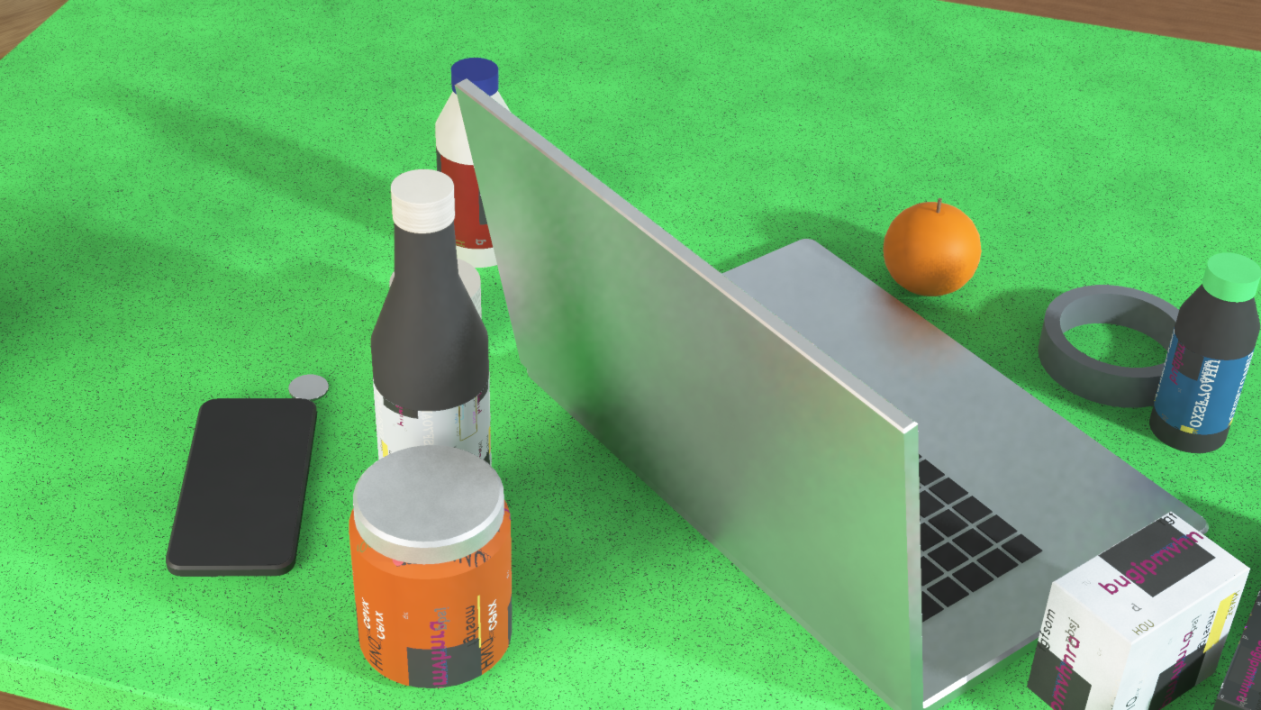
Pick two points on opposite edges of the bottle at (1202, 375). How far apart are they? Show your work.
True size: about 12.5 cm
Edge pixels: (1180, 449), (1239, 254)
Apparent size = sqrt((1239 - 1180)^2 + (449 - 254)^2) = 204 px
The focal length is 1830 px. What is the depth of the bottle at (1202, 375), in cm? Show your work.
Distance from the camera = focal length * true size / apparent size = 1830 * 12.5 / 204 = 112.1 cm
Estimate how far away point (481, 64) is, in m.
1.164
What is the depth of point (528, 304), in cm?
106.5
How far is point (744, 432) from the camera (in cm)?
90.4
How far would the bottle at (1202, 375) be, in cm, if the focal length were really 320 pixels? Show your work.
Distance from the camera = focal length * true size / apparent size = 320 * 12.5 / 204 = 19.6 cm
